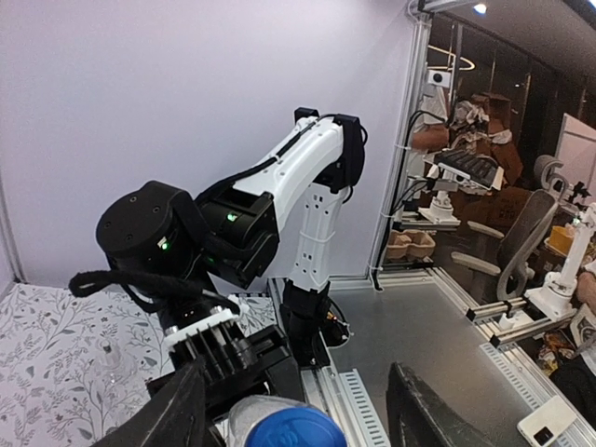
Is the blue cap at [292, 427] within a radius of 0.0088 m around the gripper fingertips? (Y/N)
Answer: N
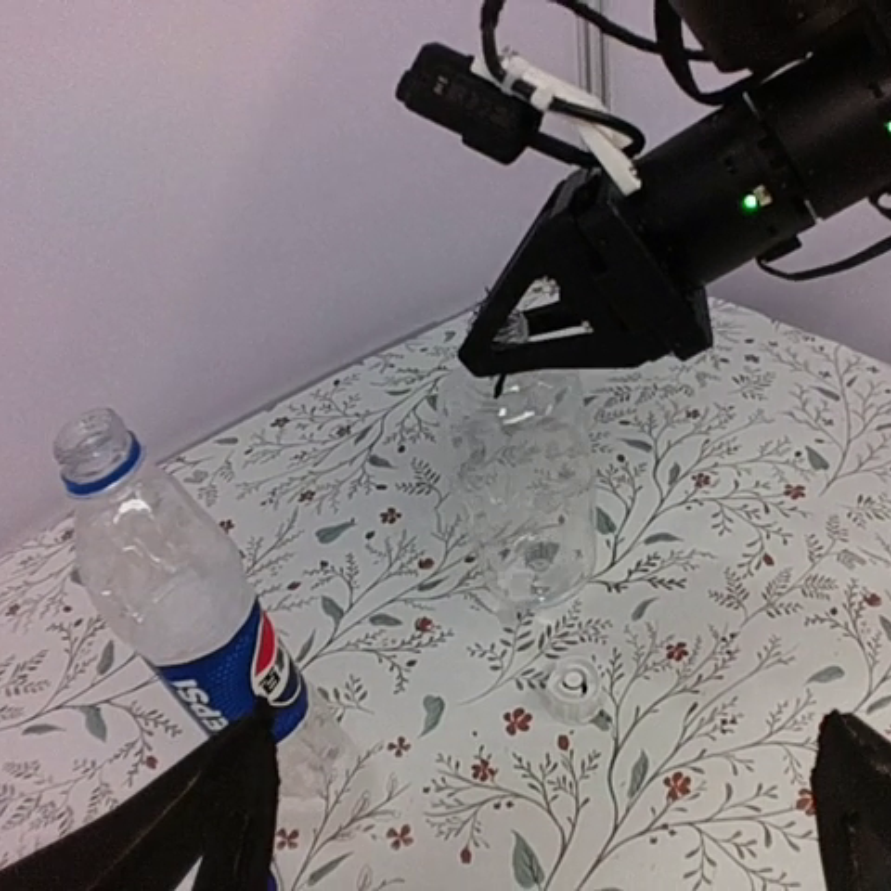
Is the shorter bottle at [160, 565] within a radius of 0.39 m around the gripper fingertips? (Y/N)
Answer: Y
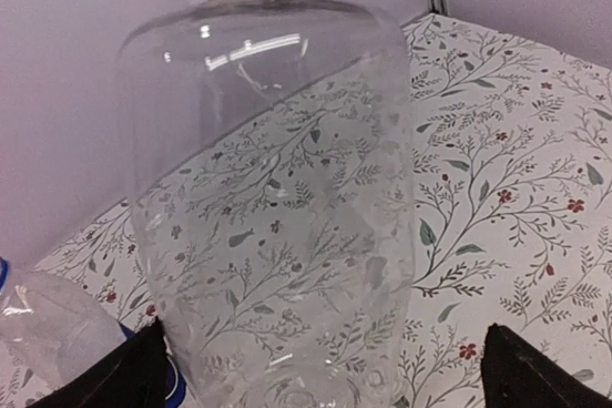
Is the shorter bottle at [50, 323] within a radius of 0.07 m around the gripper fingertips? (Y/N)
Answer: N
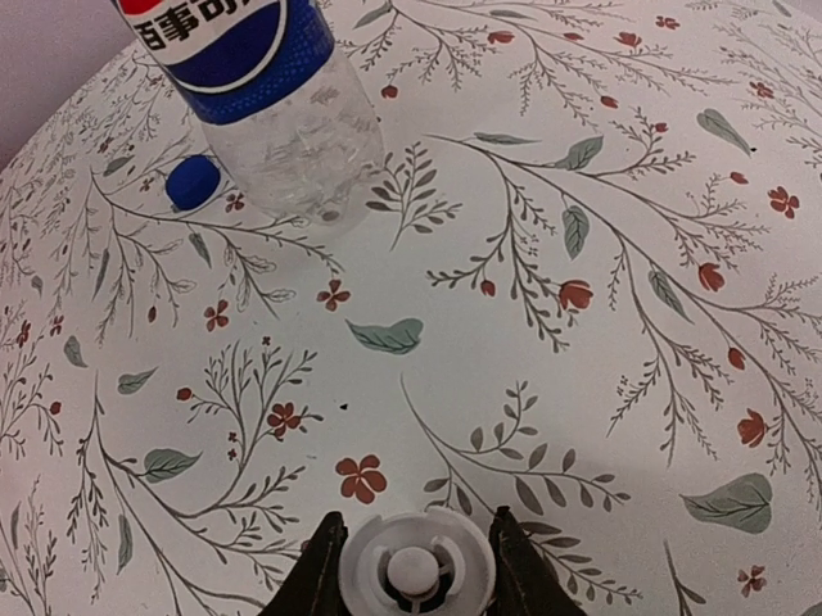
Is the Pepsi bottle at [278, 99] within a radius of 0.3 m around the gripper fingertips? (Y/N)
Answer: Y
